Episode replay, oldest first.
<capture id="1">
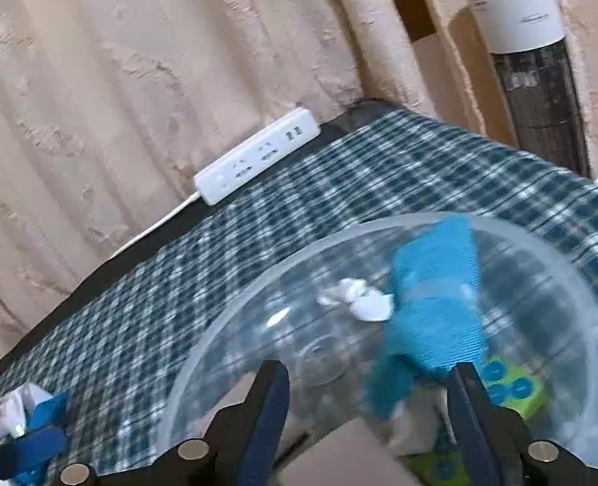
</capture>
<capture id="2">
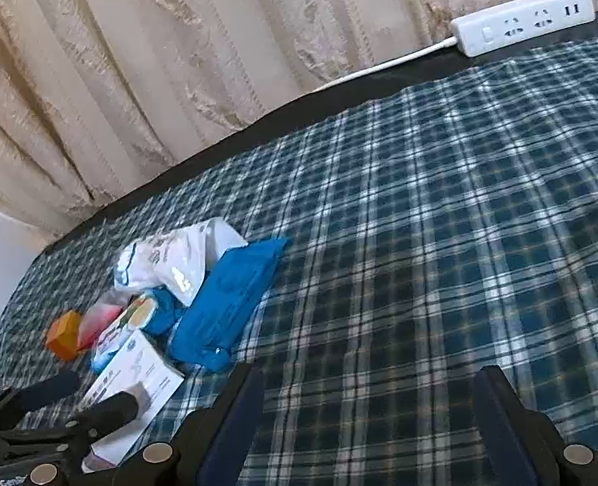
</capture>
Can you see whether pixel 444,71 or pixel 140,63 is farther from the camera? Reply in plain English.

The more distant is pixel 140,63.

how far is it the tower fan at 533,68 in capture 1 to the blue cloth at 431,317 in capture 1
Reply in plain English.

Somewhere around 48.3 centimetres.

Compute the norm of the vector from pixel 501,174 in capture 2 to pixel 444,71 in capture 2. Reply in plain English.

Somewhere around 21.6 centimetres.

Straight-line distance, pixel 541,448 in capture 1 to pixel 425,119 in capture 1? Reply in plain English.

Estimated: 41.8 centimetres.

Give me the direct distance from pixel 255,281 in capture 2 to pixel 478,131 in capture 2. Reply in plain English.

I get 20.5 centimetres.

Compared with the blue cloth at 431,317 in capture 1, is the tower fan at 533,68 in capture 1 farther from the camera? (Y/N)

Y

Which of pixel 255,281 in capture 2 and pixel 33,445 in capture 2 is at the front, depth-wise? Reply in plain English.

Closer: pixel 33,445 in capture 2

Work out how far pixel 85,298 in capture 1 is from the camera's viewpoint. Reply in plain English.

The camera is 57.5 centimetres from pixel 85,298 in capture 1.

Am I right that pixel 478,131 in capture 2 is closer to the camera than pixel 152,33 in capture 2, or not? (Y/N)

Y

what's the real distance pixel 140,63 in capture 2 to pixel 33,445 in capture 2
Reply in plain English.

My estimate is 49.0 centimetres.

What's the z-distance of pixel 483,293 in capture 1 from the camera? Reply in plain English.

Estimated at 21.0 centimetres.

